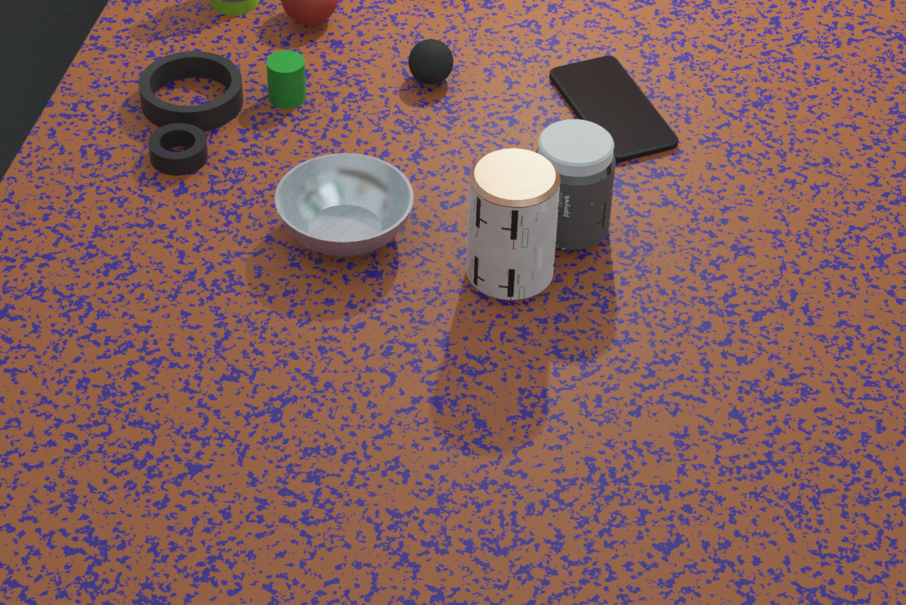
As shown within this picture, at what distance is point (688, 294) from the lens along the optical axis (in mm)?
1624

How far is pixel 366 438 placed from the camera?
1495 millimetres

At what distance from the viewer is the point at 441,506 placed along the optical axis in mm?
1446

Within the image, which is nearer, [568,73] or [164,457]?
[164,457]

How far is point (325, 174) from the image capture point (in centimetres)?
169.2

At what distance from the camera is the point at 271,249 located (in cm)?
165.5

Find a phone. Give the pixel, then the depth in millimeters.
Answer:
[614,106], 1800 millimeters

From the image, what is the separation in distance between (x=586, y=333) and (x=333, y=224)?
0.817 ft

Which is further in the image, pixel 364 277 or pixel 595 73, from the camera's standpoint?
pixel 595 73

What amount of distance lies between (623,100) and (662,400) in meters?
0.38

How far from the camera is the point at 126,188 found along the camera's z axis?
1.71m

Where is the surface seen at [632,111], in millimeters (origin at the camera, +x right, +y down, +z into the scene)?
(167, -178, 1795)

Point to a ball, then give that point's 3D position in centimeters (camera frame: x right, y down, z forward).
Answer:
(430, 61), at (-2.1, -22.5, 180.2)

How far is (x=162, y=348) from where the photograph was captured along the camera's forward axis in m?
1.56

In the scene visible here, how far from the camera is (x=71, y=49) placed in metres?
3.41

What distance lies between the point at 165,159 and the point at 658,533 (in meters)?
0.58

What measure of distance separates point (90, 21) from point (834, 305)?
2.15 meters

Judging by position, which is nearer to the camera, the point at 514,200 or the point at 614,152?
the point at 514,200

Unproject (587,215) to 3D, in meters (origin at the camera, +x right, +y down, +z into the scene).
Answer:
(0.114, -0.074, 1.629)
